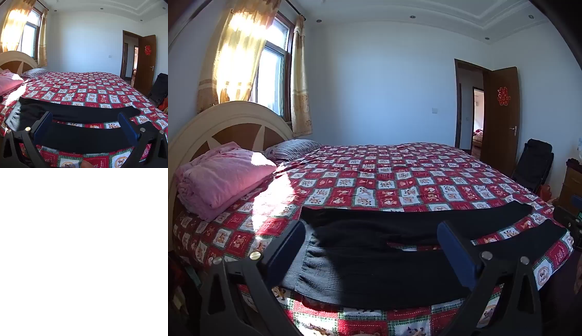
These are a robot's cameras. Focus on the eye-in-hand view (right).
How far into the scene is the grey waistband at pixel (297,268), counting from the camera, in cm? About 28.3 cm.
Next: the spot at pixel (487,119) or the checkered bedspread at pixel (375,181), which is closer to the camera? The checkered bedspread at pixel (375,181).
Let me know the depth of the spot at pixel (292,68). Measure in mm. About 1489 mm.
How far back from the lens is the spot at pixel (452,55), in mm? About 1872 mm.
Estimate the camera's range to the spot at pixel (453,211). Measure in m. About 0.487 m.
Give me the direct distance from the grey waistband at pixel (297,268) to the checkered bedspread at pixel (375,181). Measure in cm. About 55.4 cm.
